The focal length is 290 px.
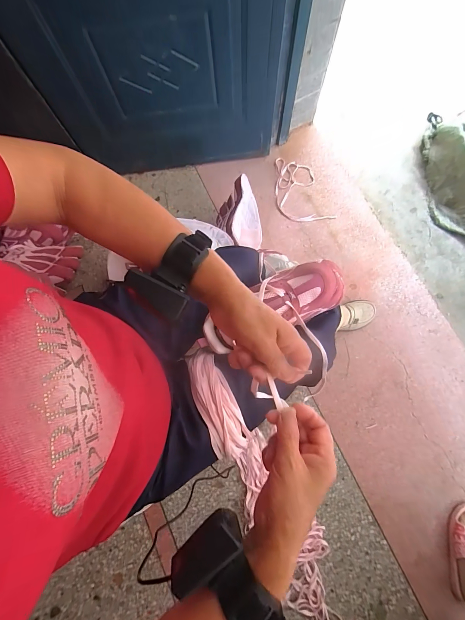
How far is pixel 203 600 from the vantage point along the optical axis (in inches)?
9.53

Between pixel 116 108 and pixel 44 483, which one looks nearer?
pixel 44 483

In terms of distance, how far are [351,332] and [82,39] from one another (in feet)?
3.725

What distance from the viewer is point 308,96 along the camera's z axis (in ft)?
3.383

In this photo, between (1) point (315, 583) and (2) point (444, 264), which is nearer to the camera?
(1) point (315, 583)

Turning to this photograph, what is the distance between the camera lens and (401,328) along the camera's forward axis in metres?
0.955

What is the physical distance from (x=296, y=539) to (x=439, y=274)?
3.652ft

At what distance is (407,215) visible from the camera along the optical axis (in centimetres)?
109.8

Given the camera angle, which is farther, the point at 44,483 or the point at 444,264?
the point at 444,264

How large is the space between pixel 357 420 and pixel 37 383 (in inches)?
35.73

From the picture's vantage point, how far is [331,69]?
105.9 cm

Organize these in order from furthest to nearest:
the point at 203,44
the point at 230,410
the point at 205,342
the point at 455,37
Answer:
the point at 455,37 → the point at 203,44 → the point at 205,342 → the point at 230,410

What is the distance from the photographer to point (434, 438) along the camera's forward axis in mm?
892

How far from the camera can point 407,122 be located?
131.3cm

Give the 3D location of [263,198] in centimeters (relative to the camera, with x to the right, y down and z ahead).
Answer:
(11.3, -40.4, 104.2)

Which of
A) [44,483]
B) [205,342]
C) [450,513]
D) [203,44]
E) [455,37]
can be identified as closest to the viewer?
[44,483]

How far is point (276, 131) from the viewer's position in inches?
41.50

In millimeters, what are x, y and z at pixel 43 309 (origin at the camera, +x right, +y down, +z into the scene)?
(-143, 0, 217)

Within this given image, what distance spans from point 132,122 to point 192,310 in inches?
31.18

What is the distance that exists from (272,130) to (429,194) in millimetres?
671

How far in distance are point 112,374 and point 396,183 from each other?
1.292 meters

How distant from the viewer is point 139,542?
82.8cm

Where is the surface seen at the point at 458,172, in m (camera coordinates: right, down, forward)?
(0.838, -0.509, 1.066)
